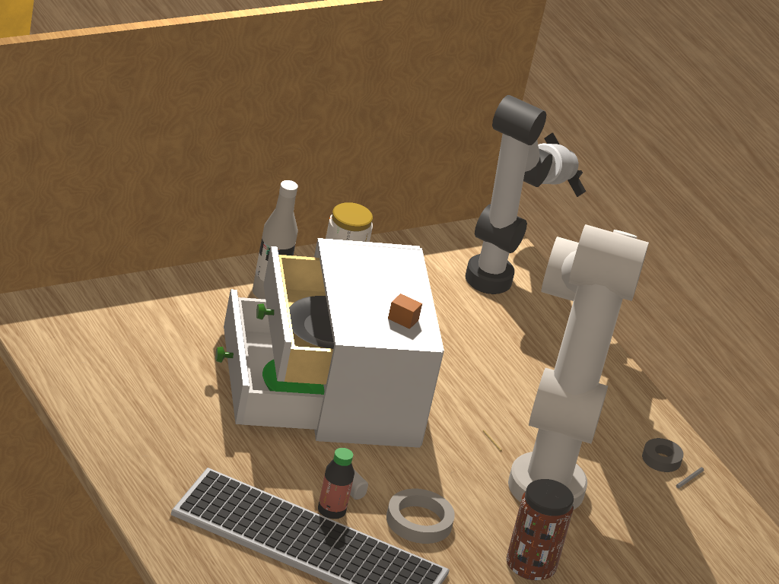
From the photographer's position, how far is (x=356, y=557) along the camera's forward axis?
4.794 m

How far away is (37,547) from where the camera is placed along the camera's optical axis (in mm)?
5711

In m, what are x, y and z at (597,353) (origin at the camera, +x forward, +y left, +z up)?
(4.887, -0.336, -0.100)

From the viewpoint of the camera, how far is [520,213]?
738.3cm

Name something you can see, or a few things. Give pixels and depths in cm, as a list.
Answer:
- block [405, 311]: 498.8 cm

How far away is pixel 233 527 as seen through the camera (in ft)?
15.763

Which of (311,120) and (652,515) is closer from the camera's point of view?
(652,515)

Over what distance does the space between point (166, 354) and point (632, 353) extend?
2.055m

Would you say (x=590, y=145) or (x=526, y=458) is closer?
(x=526, y=458)

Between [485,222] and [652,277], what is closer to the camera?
[485,222]

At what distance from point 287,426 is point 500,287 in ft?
2.020

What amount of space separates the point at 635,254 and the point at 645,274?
243.5 centimetres

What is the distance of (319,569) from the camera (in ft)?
15.614

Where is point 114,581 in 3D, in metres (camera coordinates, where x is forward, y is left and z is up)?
(5.869, 0.534, -0.562)

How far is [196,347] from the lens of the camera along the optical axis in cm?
519.6

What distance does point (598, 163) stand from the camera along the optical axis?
25.033ft

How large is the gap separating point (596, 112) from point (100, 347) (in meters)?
2.926

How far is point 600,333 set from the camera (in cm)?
487.6
